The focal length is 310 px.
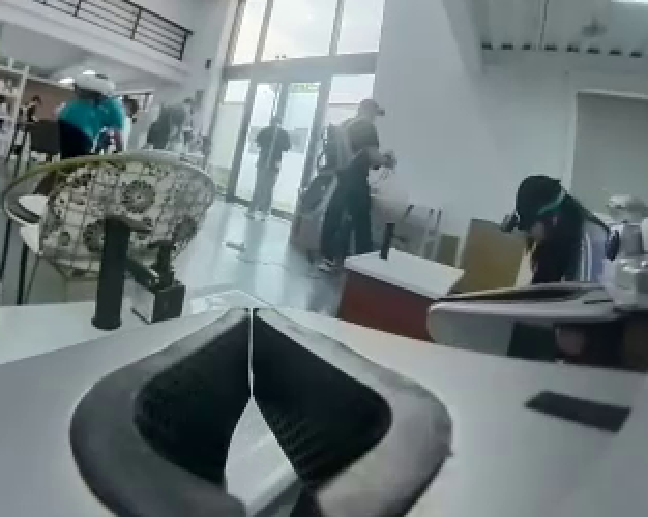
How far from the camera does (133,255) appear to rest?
2.111 ft

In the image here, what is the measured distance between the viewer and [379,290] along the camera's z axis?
132.0cm

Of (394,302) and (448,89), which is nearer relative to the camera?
(394,302)

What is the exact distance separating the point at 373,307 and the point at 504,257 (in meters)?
2.717

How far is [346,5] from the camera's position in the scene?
377.5 centimetres

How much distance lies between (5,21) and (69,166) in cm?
553.9

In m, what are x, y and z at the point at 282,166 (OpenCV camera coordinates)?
(-0.629, -1.439, 4.769)

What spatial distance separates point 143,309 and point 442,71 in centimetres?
395.8

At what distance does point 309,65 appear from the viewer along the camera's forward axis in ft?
14.034

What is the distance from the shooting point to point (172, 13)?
4275 millimetres

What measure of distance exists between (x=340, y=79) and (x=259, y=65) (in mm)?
1641

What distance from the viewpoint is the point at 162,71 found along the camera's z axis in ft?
15.095

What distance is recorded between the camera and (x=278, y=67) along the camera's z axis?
14.830 ft

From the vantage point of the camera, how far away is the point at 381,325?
4.418 ft

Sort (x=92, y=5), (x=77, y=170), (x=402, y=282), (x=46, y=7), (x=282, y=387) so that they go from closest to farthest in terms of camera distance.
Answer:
(x=282, y=387) → (x=77, y=170) → (x=402, y=282) → (x=46, y=7) → (x=92, y=5)

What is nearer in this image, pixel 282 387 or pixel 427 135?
pixel 282 387

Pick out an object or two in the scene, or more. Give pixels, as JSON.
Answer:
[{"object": "patterned wicker chair", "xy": [102, 211]}]

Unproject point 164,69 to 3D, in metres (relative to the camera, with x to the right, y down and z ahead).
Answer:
(-2.982, -3.517, 4.612)
